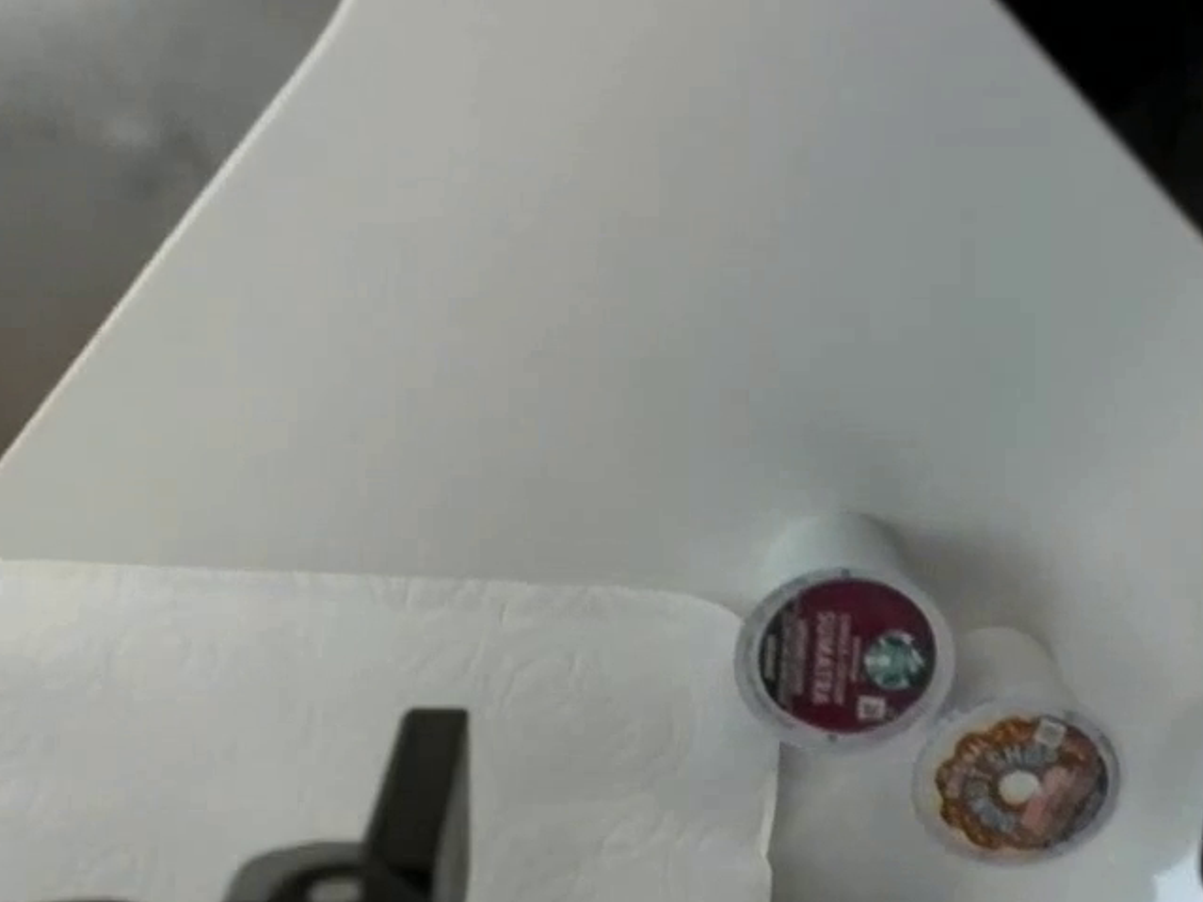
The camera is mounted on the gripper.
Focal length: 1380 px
> Teleop here, how wide is the dark-red-lidded pod at pixel [846, 658] so I can set the jaws in millimeters?
47mm
> Compute the depth of the dark-red-lidded pod at pixel [846, 658] in camera coordinates. (in millimeters)
314mm
